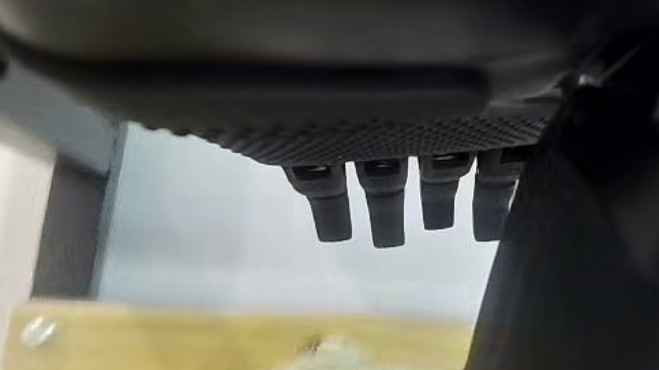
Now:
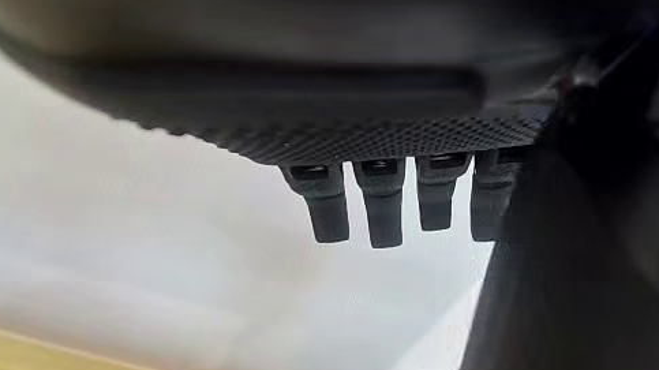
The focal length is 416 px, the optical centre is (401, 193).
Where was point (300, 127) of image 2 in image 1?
on the gripper
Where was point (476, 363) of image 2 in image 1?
on the gripper
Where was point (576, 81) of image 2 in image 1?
on the gripper
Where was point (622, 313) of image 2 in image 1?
on the gripper
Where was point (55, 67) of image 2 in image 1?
on the gripper
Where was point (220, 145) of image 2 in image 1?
on the gripper
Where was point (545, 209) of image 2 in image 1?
on the gripper
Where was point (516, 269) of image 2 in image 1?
on the gripper
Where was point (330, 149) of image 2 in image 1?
on the gripper
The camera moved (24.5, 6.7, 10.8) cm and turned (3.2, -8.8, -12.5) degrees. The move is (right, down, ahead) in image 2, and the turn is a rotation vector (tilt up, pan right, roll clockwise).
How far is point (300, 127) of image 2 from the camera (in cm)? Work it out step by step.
Match in image 1: it moves with the camera, so can't triangulate
Estimated depth ~ 7.3 cm
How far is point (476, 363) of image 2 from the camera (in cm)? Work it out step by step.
Match in image 1: it moves with the camera, so can't triangulate
Estimated depth ~ 7.6 cm
